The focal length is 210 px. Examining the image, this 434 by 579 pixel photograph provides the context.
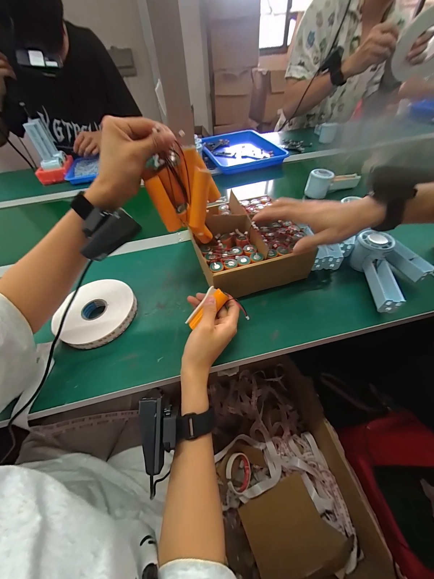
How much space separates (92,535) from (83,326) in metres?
0.248

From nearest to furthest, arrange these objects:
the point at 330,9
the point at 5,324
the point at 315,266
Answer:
the point at 5,324 < the point at 315,266 < the point at 330,9

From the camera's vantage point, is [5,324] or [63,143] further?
[63,143]

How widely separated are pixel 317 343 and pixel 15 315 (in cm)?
40.9

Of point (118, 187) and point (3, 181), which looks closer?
point (118, 187)

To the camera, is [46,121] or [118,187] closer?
[118,187]

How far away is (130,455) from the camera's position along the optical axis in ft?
1.369

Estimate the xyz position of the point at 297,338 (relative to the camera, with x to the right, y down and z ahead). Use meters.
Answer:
(0.123, 0.076, 0.327)

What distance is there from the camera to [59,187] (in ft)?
2.335

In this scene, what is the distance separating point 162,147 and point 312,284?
32.2 cm

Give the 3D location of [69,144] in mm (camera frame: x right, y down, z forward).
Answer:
(-614, -606, 890)

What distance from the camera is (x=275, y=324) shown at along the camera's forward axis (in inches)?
13.53

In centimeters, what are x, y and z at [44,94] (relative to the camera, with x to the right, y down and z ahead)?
(-60.1, -67.8, 74.4)

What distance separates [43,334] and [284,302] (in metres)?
0.393

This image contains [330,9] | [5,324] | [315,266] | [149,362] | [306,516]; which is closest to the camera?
[5,324]

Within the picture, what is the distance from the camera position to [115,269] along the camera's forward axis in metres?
0.443

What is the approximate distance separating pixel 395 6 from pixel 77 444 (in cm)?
160.3

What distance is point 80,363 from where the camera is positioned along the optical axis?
324mm

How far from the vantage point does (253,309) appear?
367mm

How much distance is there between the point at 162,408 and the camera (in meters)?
0.247

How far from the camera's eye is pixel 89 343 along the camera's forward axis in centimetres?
32.6

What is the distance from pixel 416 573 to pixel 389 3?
159.8 cm

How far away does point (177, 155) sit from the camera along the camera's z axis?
10.86 inches
